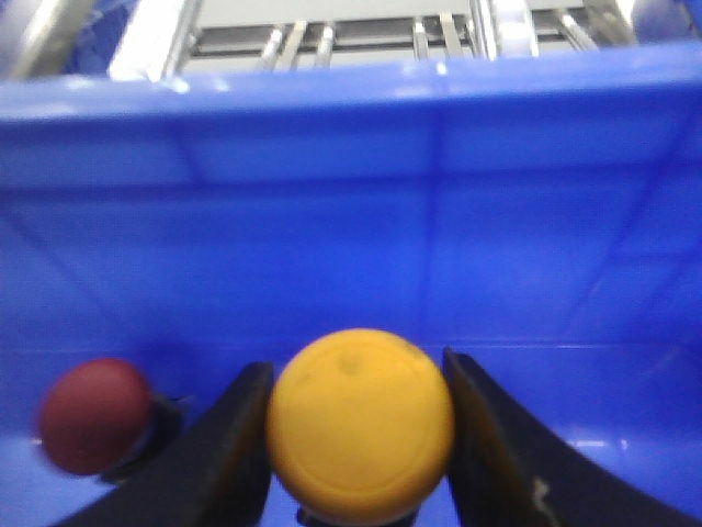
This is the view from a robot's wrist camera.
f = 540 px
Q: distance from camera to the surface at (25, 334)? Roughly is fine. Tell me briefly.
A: Looks like 26 cm.
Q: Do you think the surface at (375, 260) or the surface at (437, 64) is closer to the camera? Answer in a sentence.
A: The surface at (437, 64) is closer to the camera.
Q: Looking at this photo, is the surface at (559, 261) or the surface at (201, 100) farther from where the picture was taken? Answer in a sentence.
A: The surface at (559, 261) is the farther one.
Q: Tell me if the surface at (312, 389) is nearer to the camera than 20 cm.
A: Yep
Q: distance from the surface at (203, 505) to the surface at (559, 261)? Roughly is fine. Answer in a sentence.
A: The distance is about 16 cm.
